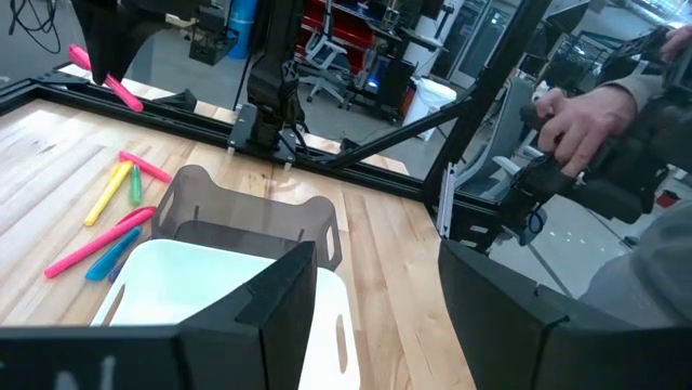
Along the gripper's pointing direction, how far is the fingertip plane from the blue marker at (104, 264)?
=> 8.5 inches in the pointing direction.
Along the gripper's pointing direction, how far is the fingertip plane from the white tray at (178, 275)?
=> 7.6 inches in the pointing direction.
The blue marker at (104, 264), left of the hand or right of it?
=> My answer: left.
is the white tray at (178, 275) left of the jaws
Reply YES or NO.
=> YES
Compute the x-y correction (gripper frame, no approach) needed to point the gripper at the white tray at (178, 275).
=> Shift 6.9 inches to the left and 5.1 inches down.
